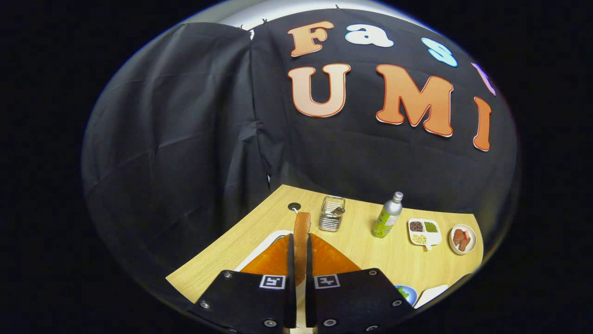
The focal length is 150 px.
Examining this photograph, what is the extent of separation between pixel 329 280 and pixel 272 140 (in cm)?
93.8

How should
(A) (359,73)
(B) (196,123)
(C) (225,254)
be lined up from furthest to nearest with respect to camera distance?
(B) (196,123) → (A) (359,73) → (C) (225,254)

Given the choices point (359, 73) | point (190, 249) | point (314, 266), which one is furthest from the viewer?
point (190, 249)

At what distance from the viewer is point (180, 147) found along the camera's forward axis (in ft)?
1.577

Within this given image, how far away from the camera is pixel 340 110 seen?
617mm

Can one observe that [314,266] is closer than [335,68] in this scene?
Yes

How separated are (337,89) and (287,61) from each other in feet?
1.190

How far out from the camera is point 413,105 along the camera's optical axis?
419 millimetres

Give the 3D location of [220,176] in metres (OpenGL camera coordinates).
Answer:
(-0.433, -0.023, -0.740)

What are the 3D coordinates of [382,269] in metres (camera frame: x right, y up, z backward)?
(0.236, -0.317, -0.299)

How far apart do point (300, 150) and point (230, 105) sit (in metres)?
0.494

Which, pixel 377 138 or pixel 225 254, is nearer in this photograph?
pixel 225 254

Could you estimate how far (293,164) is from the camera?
0.962 metres

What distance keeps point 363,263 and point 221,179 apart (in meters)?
0.784

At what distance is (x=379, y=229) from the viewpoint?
16.23 inches

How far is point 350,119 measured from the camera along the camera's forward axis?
61.3 cm

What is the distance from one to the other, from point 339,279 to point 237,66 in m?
0.977

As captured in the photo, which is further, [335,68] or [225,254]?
[335,68]

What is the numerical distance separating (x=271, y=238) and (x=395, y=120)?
63.9 centimetres

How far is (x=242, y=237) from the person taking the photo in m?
0.455

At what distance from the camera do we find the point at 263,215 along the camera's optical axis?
1.869 ft

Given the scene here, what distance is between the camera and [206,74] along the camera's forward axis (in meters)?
0.450

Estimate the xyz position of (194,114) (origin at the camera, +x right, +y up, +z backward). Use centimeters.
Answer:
(-46.1, 29.3, -49.2)
